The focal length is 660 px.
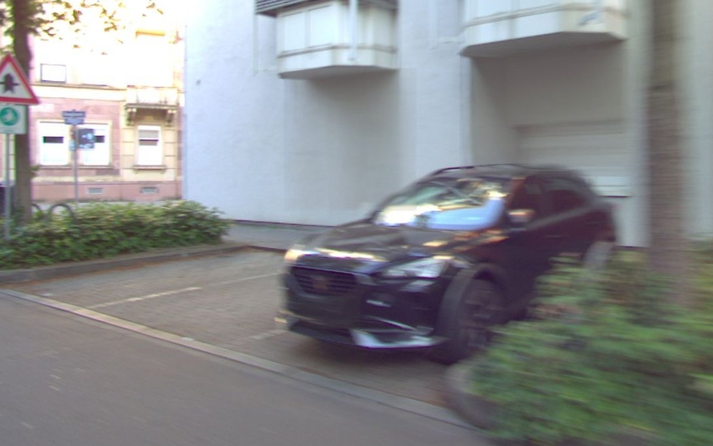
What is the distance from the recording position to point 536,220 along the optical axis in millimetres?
5697

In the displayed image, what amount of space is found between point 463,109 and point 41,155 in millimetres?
24496

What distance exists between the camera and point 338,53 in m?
12.2

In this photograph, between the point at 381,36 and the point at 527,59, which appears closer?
the point at 527,59

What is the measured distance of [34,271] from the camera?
32.4ft

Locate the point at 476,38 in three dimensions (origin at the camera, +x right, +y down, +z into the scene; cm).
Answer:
(190, -281, 999)

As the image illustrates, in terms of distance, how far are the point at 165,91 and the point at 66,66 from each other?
4.24 m

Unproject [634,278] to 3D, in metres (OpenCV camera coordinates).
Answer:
(3.49, 0.68, 8.00)

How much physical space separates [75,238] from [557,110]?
9.87 m

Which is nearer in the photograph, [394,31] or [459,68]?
[459,68]

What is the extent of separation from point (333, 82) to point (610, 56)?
6.09m

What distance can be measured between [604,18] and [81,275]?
8.35m

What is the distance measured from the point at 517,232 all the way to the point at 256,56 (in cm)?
1146

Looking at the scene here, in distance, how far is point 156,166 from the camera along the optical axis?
32.0m

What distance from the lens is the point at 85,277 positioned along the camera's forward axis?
392 inches

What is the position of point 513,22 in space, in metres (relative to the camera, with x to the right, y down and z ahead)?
(2.38, -2.94, 9.56)

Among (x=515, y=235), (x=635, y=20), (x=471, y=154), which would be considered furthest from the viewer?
(x=471, y=154)

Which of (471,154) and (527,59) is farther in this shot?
(471,154)

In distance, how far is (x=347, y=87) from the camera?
44.8 feet

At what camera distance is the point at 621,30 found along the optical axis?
369 inches

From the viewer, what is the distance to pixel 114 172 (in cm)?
3139

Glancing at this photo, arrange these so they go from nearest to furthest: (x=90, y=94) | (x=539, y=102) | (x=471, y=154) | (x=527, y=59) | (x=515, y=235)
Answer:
(x=515, y=235)
(x=527, y=59)
(x=471, y=154)
(x=539, y=102)
(x=90, y=94)

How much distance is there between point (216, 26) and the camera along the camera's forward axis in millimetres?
16653
